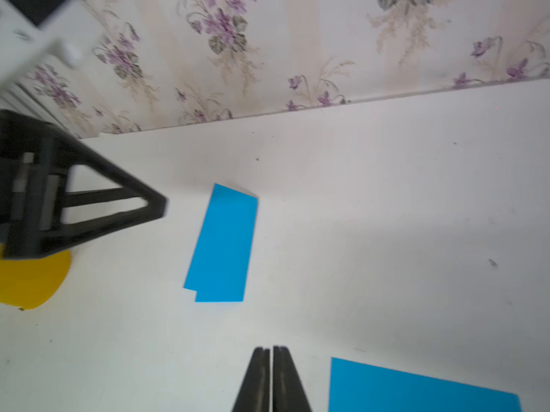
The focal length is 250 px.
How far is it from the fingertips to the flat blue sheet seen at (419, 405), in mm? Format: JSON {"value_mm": 149}
